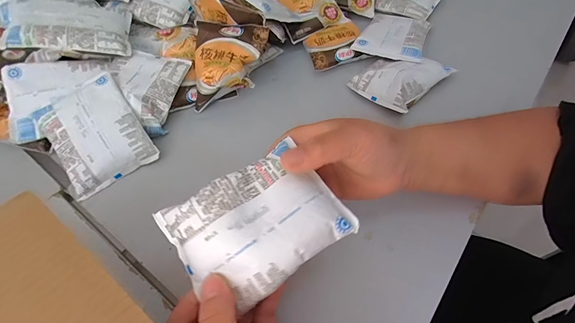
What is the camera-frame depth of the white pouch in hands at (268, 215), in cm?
25.0
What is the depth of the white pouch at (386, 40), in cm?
49.8
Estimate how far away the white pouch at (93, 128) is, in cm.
38.4
